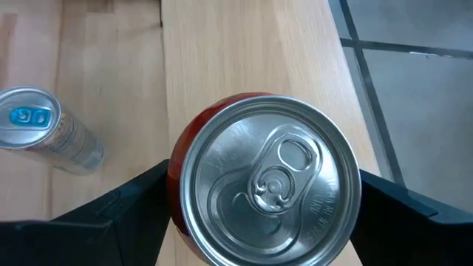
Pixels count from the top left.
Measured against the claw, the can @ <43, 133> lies left.
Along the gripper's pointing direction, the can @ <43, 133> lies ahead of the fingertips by 76 millimetres.
